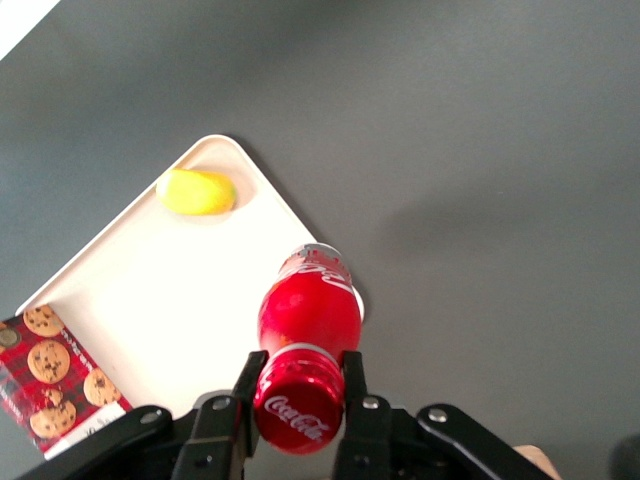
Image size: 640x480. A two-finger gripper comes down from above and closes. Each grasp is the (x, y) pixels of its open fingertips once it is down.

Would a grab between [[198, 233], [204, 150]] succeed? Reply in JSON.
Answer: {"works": true}

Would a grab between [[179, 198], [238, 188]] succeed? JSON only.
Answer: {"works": false, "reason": "finger_hits_object"}

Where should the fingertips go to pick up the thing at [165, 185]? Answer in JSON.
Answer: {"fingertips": [[201, 223], [202, 161]]}

